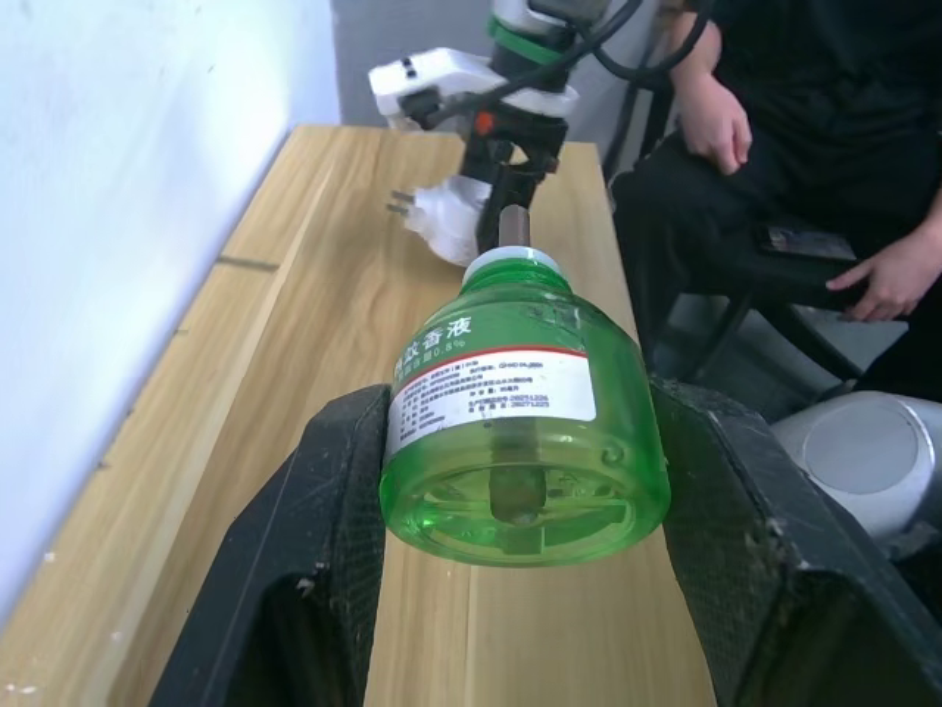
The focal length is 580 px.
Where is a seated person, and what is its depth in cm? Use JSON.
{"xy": [826, 149], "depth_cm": 86.9}
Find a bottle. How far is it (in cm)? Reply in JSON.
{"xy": [515, 429], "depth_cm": 7.1}
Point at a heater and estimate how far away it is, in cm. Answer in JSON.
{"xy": [449, 221], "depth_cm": 36.7}
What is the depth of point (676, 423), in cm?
8.0
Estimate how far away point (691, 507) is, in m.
0.076
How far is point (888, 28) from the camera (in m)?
0.832
